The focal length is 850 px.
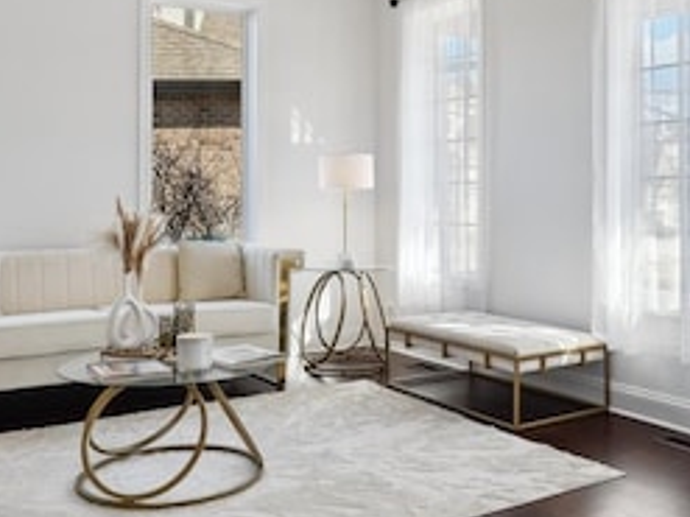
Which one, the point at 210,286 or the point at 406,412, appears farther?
the point at 210,286

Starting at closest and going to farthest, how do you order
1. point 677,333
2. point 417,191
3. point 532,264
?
point 677,333 < point 532,264 < point 417,191

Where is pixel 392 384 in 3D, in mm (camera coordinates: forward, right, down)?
(5303, 312, 758)

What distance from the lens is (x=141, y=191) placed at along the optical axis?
19.1 ft

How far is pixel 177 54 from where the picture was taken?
6014 mm

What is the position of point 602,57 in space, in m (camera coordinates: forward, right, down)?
(4.39, 1.38, -1.08)

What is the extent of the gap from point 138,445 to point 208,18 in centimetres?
337

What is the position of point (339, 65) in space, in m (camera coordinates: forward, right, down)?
(6.51, -0.02, -1.49)

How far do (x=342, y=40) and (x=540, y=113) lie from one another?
2.11 metres

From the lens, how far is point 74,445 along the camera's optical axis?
4153 millimetres

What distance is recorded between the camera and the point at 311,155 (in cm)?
646

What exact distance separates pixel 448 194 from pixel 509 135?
0.69 m

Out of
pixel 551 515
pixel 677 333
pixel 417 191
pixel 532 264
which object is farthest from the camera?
pixel 417 191

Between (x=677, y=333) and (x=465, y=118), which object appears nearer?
(x=677, y=333)

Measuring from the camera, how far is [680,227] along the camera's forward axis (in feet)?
13.2

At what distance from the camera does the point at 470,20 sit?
5.48 metres

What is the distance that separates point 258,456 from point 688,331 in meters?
2.07

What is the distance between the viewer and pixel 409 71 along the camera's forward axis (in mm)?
6078

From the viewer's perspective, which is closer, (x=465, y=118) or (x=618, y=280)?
(x=618, y=280)

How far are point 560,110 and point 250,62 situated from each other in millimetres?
2460

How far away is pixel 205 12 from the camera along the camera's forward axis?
6.11 m

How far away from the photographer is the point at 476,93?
18.0 feet

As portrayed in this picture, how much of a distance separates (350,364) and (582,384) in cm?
170
